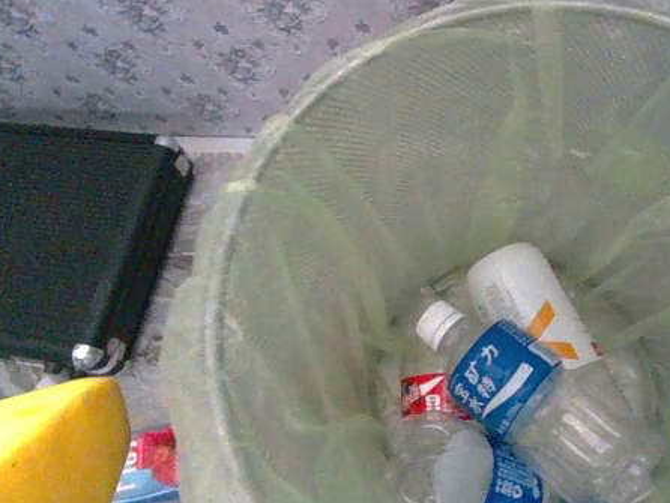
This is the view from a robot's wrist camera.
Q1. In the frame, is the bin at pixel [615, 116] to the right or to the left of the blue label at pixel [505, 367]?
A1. Right

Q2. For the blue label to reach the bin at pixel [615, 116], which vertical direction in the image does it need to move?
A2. Up

